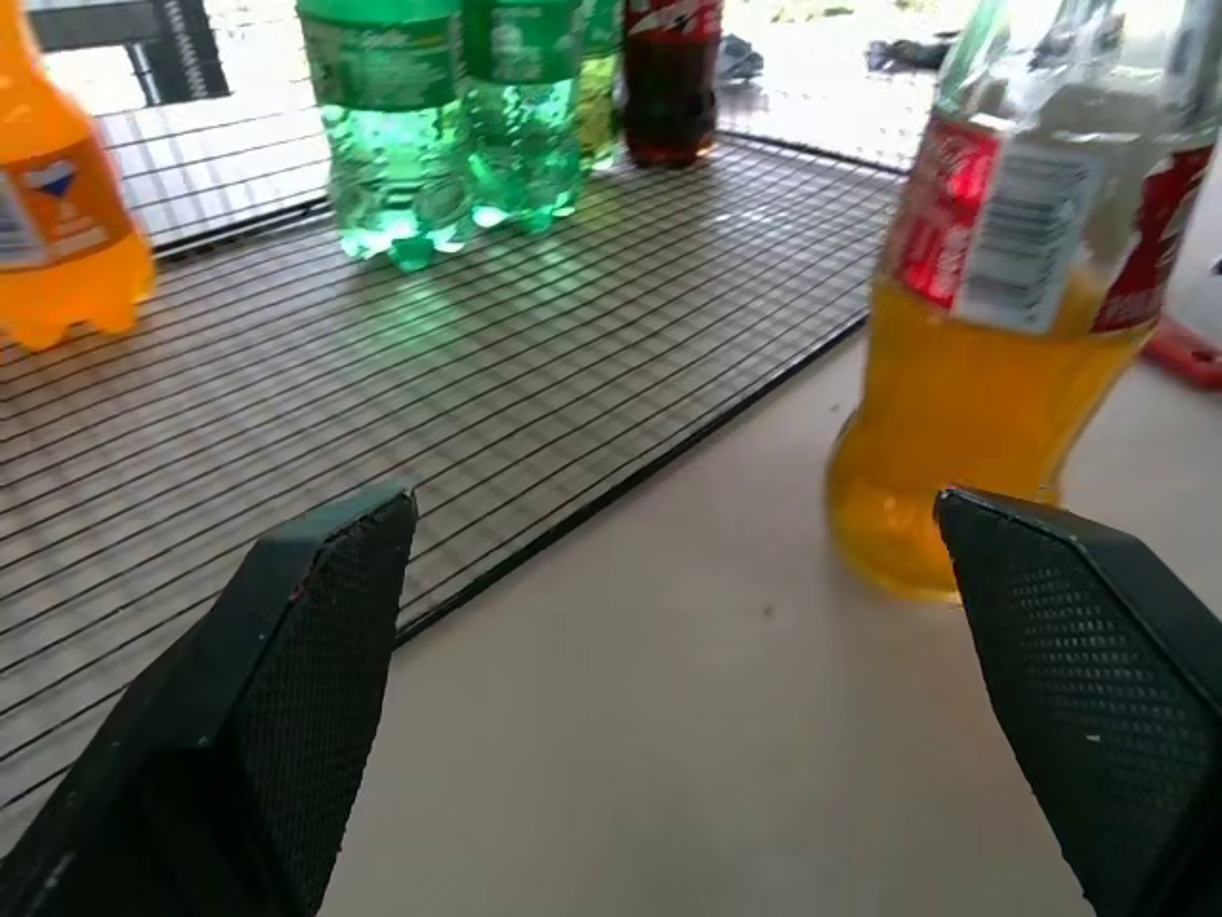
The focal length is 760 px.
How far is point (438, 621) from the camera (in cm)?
18.5
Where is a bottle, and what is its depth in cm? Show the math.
Location: (993, 325)
Endpoints: (886, 243), (1152, 328)
Size in the image = √((1152 - 886)² + (328 - 243)²) = 279 px
Actual size ≈ 5.6 cm
Depth = focal length · actual size / size in the image = 760 · 5.6 / 279 = 15.3 cm
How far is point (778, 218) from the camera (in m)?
0.377
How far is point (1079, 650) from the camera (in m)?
0.072
